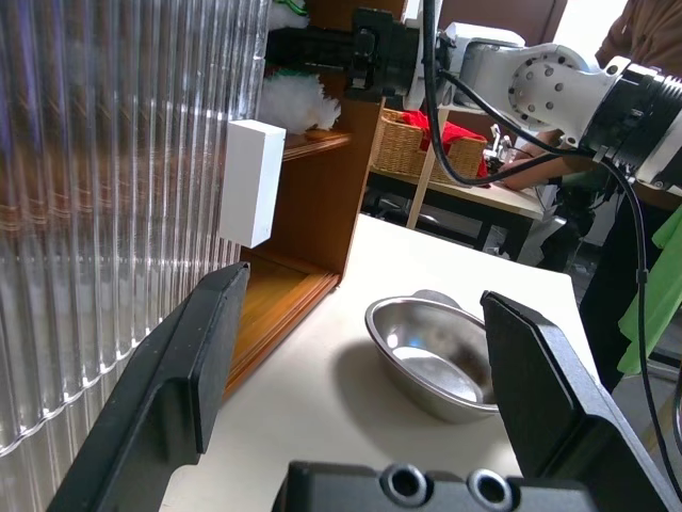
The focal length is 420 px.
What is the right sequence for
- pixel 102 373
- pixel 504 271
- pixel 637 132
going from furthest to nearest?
pixel 504 271 → pixel 637 132 → pixel 102 373

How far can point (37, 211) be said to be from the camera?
120mm

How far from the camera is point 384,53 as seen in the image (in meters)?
0.291

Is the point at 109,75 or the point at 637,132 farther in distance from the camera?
the point at 637,132

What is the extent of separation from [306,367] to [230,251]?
15.8cm

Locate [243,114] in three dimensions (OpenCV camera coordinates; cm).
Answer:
(-4.8, -7.0, 20.4)

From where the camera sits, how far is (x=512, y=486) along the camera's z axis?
0.200 feet

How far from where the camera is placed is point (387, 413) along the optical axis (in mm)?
327

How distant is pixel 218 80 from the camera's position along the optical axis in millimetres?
177

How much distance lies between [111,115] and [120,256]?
0.052m

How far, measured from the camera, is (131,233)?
0.158m

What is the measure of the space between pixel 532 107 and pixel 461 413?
0.229 m

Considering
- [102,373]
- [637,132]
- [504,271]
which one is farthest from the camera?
[504,271]

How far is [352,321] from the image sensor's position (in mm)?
435

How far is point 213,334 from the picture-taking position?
7.6cm

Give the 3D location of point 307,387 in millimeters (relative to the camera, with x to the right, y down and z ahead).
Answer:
(-27, 105, 338)

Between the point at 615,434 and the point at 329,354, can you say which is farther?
the point at 329,354

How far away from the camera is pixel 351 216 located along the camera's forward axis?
1.460 feet

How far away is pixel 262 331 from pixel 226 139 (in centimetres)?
19.8

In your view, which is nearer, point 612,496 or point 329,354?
point 612,496

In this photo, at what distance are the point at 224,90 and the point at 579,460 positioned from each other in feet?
0.592

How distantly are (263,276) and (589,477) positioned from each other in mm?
399

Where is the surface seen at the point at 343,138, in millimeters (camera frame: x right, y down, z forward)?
(2, -109, 382)
